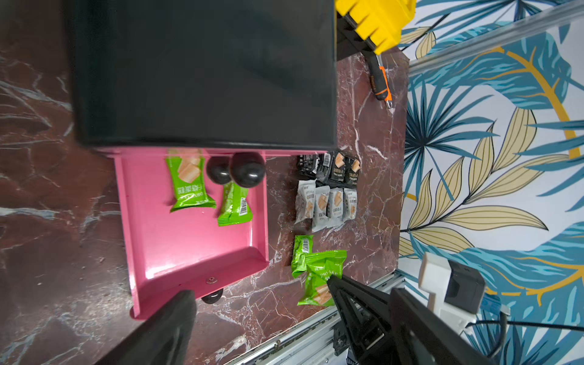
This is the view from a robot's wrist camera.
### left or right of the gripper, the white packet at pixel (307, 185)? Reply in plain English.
Hmm, right.

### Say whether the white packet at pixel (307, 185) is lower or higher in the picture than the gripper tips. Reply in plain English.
The white packet at pixel (307, 185) is higher in the picture.

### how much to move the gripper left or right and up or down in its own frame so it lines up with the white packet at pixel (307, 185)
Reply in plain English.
You'd move 0.031m right and 0.096m down.

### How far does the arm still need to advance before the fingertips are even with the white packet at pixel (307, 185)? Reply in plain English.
It's 0.287m.

